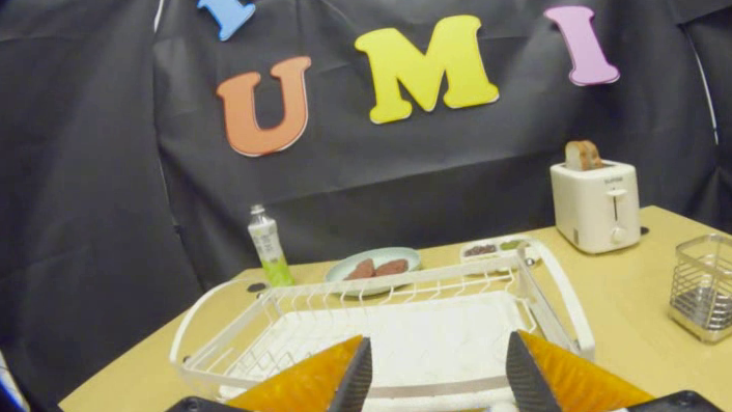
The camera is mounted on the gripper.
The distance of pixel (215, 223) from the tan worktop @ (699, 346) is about 117.1 centimeters.
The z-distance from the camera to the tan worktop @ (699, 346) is 17.6 centimeters.
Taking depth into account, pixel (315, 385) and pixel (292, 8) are 106.1 centimeters apart.
